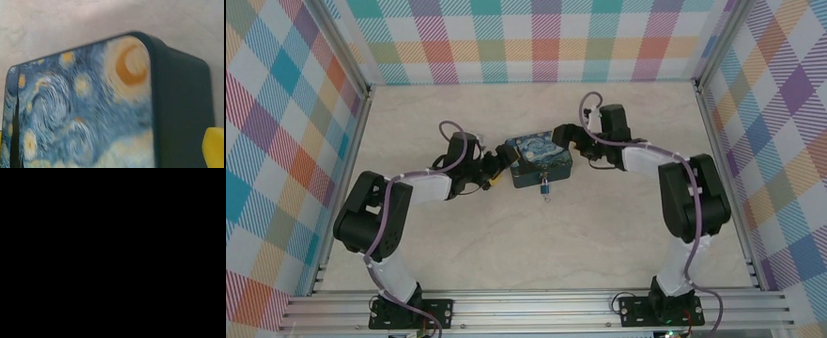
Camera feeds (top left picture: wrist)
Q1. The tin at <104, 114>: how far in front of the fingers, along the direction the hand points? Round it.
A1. 2 centimeters.

